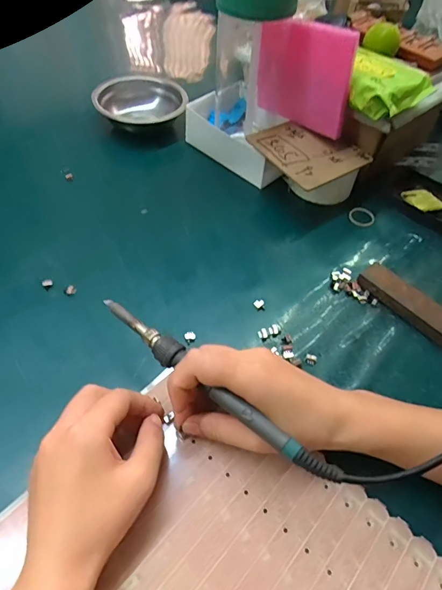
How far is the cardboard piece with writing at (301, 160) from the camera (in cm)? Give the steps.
Edge pixels: (246, 136), (347, 174)
True size ≈ 13.0 cm
Apparent size = √((347 - 246)² + (174 - 136)²) = 108 px
Focal length ≈ 410 px
Distance = focal length × true size / apparent size = 410 × 13.0 / 108 = 49.4 cm
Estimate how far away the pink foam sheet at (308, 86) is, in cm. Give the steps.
Edge pixels: (319, 22), (299, 125)
True size ≈ 12.3 cm
Apparent size = √((319 - 299)² + (125 - 22)²) = 105 px
Distance = focal length × true size / apparent size = 410 × 12.3 / 105 = 48.0 cm
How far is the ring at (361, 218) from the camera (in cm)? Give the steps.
Edge pixels: (347, 217), (375, 217)
True size ≈ 3.3 cm
Apparent size = 375 - 347 = 28 px
Distance = focal length × true size / apparent size = 410 × 3.3 / 28 = 48.3 cm
